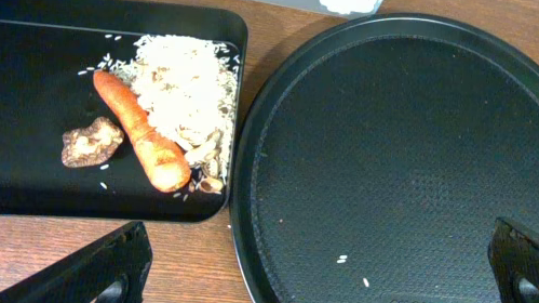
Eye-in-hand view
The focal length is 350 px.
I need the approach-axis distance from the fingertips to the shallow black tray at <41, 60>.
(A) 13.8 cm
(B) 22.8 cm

B

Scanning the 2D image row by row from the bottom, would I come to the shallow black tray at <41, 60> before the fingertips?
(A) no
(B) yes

A

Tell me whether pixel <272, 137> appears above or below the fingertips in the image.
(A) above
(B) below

A

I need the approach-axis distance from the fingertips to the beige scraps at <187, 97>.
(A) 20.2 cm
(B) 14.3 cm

A

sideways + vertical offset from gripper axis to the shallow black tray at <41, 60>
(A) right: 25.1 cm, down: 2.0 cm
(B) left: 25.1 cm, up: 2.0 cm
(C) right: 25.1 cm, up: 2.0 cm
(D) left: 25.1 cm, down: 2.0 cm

D

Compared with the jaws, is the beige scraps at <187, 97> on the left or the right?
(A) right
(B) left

B

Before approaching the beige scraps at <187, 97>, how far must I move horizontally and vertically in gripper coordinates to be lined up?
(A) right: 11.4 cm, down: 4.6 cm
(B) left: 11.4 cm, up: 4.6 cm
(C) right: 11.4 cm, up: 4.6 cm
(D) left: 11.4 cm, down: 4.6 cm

D

